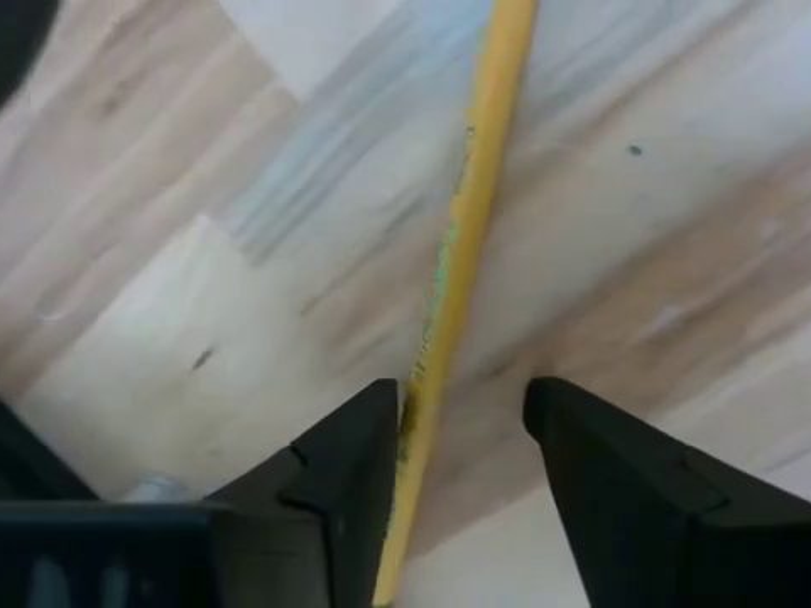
<question>Side offset from my fingertips to the yellow pencil at (x=472, y=169) in inches?</question>
<answer>left: 0.1 inches</answer>
<question>Depth to the yellow pencil at (x=472, y=169), please. Use inches.</question>
<answer>3.4 inches</answer>
<question>Does the robot need to move its hand up or down, as its camera sees things, to point at the yellow pencil at (x=472, y=169)?</question>
<answer>up</answer>
